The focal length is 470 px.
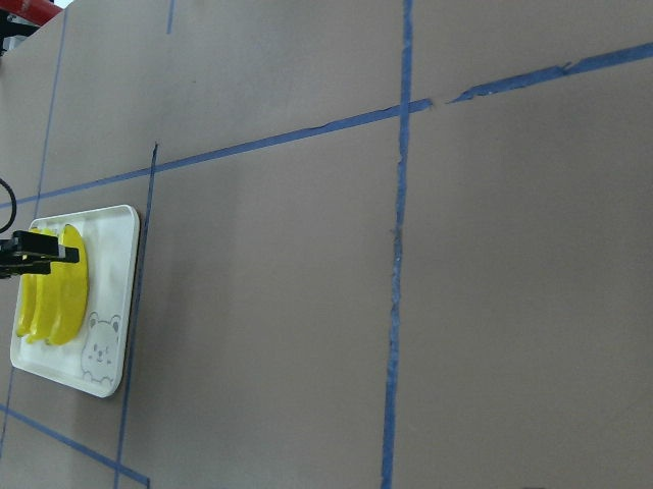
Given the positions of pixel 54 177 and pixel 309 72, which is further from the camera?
pixel 54 177

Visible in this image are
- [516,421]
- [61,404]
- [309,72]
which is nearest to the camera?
[516,421]

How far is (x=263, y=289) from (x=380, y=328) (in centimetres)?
14.7

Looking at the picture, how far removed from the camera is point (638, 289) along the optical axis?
0.290 meters

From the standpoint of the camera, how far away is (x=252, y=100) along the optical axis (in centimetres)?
55.0

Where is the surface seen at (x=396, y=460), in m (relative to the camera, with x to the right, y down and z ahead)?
(0.054, 0.173, 0.373)

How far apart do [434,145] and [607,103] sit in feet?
0.414

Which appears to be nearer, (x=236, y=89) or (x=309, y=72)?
(x=309, y=72)

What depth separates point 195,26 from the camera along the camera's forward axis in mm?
650

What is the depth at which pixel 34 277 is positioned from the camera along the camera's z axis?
2.567 ft

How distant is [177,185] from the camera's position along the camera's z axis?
2.041 feet

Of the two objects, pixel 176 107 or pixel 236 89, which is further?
pixel 176 107

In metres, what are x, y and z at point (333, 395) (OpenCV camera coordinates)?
(0.005, 0.136, 0.420)

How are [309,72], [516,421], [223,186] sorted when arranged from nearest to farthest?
[516,421] → [309,72] → [223,186]

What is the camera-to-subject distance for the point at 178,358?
568mm

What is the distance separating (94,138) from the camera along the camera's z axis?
0.798 metres

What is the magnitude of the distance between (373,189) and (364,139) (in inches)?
2.04

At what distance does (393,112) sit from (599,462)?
30.6cm

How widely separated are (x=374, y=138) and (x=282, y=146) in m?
0.120

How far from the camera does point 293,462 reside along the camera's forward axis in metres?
0.437

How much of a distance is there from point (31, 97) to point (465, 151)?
3.378 ft

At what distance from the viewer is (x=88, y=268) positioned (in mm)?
742

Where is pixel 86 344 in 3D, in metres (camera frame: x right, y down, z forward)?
(-0.365, 0.154, 0.711)
